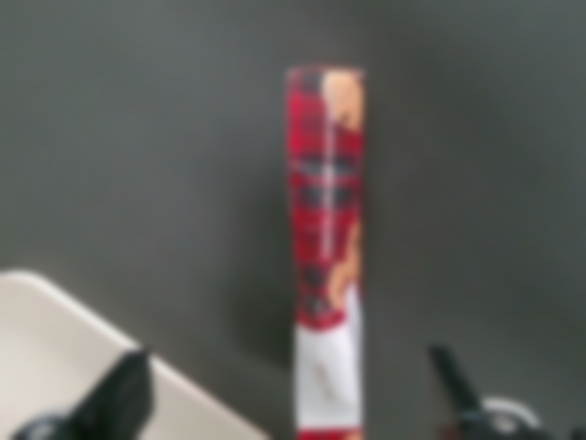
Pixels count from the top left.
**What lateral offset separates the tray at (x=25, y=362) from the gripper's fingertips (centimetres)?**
Left 21.8 cm

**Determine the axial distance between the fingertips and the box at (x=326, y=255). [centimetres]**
Approx. 10.4 cm

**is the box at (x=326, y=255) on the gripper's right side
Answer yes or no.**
Yes

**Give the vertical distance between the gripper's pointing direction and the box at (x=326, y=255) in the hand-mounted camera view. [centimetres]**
Up 0.4 cm

